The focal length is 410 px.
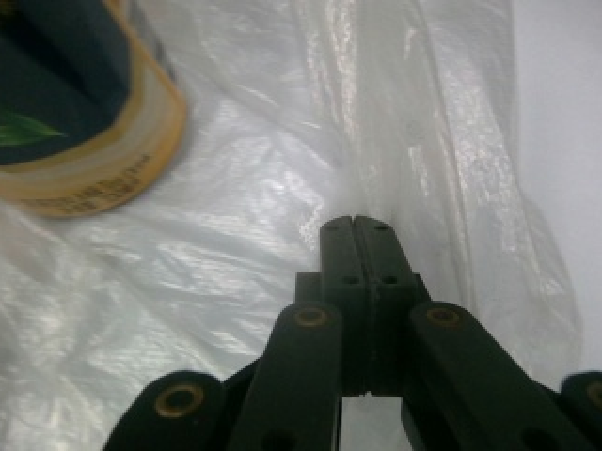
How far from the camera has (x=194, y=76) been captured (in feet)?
0.431

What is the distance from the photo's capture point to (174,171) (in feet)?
0.345

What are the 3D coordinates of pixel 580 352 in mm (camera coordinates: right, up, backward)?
(77, -35, -108)

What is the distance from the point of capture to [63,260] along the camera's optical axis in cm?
9.5

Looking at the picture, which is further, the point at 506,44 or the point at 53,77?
the point at 506,44

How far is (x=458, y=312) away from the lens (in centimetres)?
7.2

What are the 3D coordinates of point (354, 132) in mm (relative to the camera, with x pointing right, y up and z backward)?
(15, 26, -113)

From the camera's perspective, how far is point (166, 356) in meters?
0.089

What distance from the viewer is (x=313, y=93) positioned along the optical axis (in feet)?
0.389

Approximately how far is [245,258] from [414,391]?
0.155ft

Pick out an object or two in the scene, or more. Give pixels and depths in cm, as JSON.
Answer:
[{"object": "bag", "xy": [226, 217], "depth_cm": 10.0}]

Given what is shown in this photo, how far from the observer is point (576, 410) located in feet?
0.176

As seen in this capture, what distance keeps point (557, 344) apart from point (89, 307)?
4.63 inches

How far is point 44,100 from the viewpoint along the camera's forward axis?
0.259 feet

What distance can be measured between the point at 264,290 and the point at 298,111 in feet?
0.171

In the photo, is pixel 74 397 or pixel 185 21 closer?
pixel 74 397

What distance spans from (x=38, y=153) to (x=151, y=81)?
0.031m
